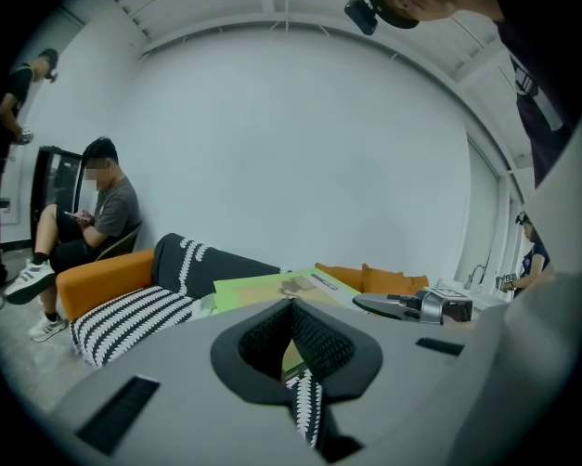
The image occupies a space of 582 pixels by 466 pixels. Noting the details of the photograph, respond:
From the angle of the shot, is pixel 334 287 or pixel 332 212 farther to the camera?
pixel 332 212

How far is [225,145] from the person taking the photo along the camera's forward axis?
73.2cm

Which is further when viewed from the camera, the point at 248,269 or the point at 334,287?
the point at 248,269

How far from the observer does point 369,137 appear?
73.4 cm

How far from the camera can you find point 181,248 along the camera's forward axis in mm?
708

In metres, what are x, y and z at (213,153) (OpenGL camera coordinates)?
(-0.487, 0.493, -0.735)

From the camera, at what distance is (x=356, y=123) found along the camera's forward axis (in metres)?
0.724

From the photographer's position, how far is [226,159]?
74.1 centimetres

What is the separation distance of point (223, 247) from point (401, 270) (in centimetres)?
117.9

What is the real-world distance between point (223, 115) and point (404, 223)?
1.407 metres

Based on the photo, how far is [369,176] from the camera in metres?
0.757

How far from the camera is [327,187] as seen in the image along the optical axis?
76.1 centimetres

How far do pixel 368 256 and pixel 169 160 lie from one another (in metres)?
1.486

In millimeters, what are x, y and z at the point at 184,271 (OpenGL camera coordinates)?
(-615, -226, -684)

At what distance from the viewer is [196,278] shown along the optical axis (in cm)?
68.6

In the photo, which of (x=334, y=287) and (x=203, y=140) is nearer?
(x=334, y=287)

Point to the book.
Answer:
(274, 287)

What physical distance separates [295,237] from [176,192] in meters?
0.828
